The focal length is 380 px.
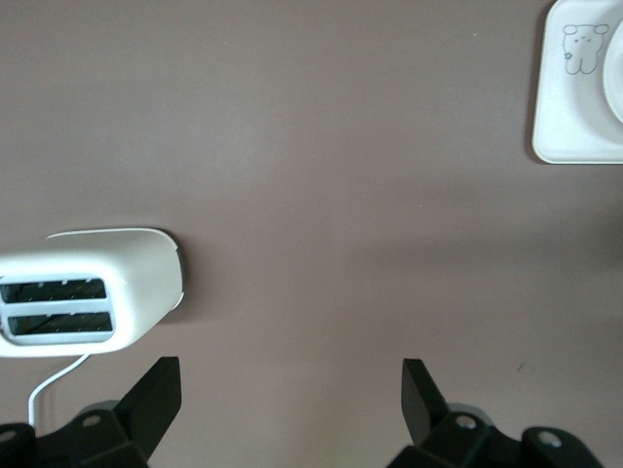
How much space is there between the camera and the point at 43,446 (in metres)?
0.101

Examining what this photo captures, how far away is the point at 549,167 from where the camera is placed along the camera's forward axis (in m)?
0.548

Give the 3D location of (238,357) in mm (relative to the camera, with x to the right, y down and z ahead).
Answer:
(-127, 197, 623)

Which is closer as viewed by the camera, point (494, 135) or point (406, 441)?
point (494, 135)

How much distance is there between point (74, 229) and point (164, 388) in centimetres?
55.9

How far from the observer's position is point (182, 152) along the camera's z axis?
1.833 feet

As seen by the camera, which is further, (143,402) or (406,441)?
(406,441)

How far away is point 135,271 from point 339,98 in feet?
1.171

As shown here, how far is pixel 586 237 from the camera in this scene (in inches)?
22.33

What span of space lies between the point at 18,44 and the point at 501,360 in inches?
34.27

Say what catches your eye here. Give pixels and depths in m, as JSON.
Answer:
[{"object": "cream toaster", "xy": [92, 287], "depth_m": 0.487}]

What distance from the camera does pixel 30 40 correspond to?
53.3cm

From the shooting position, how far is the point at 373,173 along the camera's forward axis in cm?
55.7

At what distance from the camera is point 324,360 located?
0.619 m

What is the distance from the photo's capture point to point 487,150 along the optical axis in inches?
21.51

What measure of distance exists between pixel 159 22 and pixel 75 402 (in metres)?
0.632

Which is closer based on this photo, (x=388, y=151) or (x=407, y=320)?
(x=388, y=151)

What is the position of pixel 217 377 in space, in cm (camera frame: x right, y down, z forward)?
(-16.3, 23.4, 63.2)
